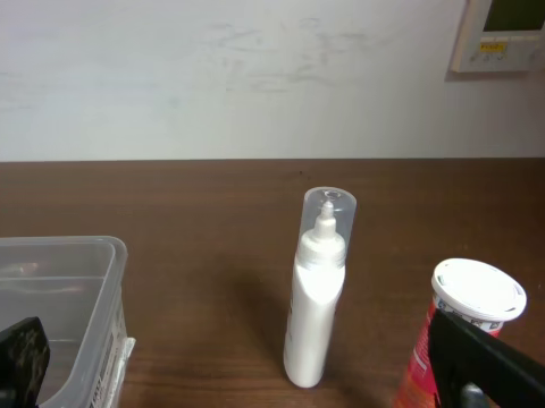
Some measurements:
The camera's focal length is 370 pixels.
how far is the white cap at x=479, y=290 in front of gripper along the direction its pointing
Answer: Around 5.4 cm
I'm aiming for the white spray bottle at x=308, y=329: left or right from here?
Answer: Right
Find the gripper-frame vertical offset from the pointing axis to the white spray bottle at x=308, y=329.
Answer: Down 9.6 cm
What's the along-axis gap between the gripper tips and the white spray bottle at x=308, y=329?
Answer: Around 10.4 cm
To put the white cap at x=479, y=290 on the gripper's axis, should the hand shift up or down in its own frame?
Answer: Down
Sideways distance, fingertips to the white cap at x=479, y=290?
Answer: Right 10.9 cm
